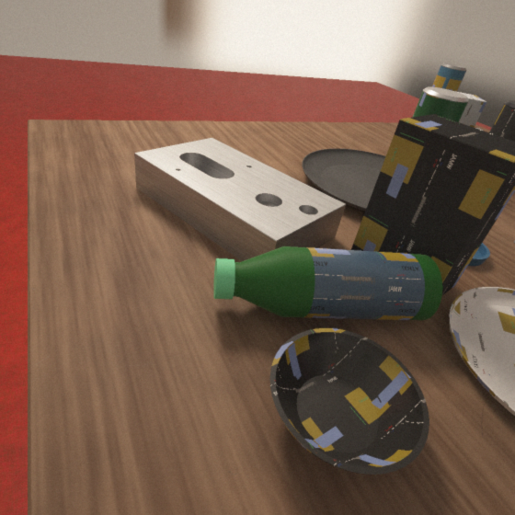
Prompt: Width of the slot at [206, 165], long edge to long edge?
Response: About 3 centimeters

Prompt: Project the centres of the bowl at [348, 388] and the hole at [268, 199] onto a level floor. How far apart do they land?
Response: About 20 centimeters

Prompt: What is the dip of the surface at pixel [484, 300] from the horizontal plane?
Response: About 26°

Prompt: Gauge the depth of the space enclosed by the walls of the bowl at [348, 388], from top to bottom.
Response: About 2 centimeters

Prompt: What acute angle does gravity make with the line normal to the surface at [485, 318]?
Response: About 0°

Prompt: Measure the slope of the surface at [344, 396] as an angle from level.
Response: About 0°

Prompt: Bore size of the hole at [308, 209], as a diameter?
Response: About 2 centimeters

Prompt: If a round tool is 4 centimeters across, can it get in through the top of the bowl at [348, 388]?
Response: Yes

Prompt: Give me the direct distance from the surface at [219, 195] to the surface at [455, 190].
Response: About 20 centimeters

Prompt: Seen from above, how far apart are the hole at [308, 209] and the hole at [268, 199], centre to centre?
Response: About 4 centimeters

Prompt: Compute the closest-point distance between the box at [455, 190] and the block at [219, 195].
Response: About 3 centimeters

